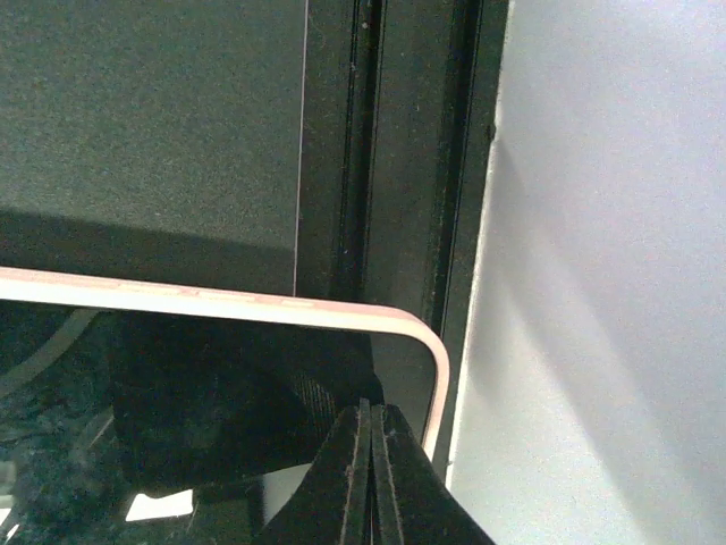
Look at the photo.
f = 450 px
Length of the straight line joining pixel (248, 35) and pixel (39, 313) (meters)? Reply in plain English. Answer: Measured in 3D, the distance from pixel (248, 35) to pixel (39, 313) is 0.06 m.
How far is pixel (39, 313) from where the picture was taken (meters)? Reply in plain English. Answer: In camera coordinates, pixel (39, 313) has a depth of 0.07 m.
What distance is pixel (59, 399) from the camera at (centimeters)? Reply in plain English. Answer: Along the camera's viewing axis, pixel (59, 399) is 8 cm out.
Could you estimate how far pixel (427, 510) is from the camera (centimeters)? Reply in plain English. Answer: Pixel (427, 510) sits 6 cm from the camera.
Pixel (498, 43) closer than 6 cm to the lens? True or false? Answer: False.
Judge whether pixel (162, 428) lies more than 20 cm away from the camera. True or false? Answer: False.
